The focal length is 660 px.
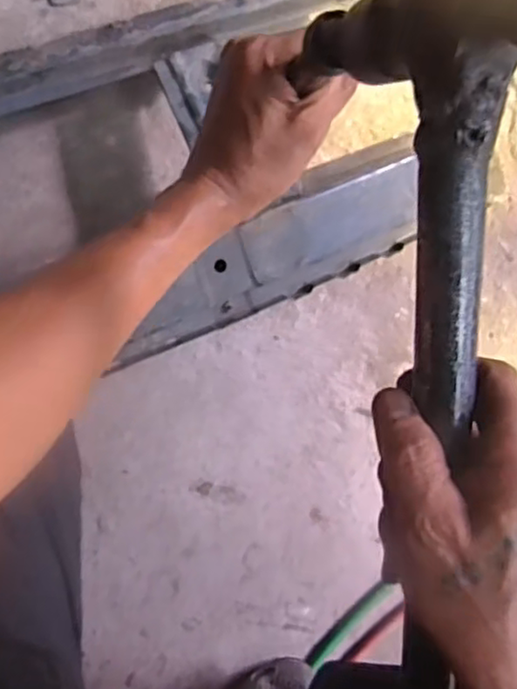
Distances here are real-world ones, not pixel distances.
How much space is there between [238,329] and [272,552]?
0.26 meters

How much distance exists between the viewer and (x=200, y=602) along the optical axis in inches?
29.19

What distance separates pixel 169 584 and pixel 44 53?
1.909 ft

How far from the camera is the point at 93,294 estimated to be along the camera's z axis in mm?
329

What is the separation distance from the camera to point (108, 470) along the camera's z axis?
0.74m

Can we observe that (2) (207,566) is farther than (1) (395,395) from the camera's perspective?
Yes

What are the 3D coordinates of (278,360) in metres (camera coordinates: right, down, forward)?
(0.022, 0.019, 0.778)

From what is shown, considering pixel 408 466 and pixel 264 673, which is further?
pixel 264 673

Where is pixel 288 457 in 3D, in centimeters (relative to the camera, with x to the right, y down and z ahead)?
(3.2, 12.8, 75.2)

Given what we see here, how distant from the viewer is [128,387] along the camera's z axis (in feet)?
2.42

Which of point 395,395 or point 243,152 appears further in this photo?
point 243,152

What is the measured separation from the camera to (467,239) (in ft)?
0.87

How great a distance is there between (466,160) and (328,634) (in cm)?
64.3

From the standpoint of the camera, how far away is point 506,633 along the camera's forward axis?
0.26 metres

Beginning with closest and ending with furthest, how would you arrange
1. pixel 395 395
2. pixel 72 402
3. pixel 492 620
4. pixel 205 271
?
pixel 492 620, pixel 395 395, pixel 72 402, pixel 205 271

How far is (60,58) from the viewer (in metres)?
0.68

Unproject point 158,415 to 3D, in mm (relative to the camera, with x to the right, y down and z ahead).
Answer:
(-116, 82, 757)

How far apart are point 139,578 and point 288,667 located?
7.45 inches

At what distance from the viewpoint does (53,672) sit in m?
0.45

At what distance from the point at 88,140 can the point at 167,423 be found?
339 millimetres

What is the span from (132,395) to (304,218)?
273 millimetres

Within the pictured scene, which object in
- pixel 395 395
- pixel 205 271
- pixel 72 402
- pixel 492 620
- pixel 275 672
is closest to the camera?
pixel 492 620

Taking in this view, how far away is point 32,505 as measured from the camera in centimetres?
47.8
